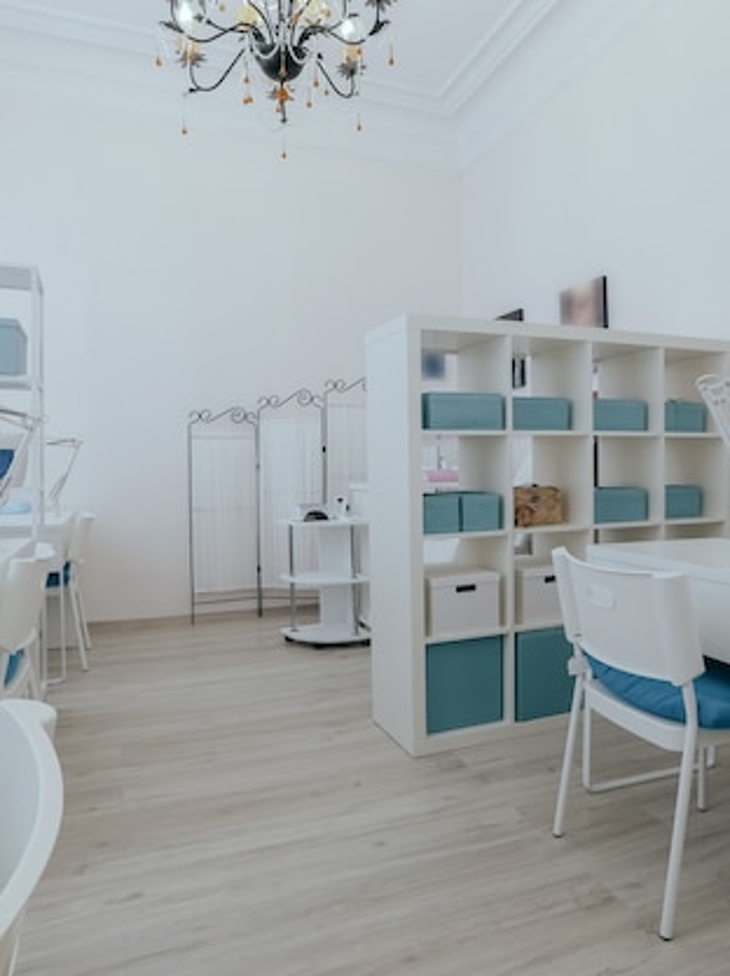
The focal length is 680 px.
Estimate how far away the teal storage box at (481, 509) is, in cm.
292.8
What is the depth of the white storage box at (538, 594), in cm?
303.7
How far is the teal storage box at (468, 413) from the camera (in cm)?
283.6
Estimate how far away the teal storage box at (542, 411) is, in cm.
299.0
